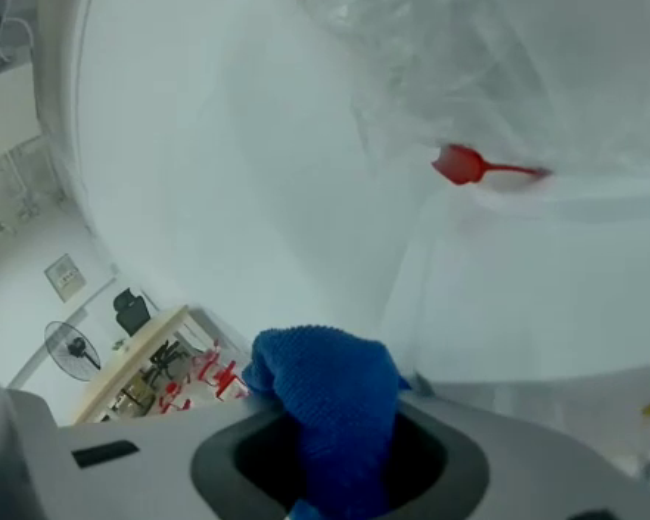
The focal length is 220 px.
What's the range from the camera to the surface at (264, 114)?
About 0.340m.
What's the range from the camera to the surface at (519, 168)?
About 0.091m.
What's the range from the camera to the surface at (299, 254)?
About 0.487m.
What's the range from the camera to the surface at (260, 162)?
About 0.404m.
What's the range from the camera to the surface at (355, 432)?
About 0.061m.
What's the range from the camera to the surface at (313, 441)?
About 0.062m.
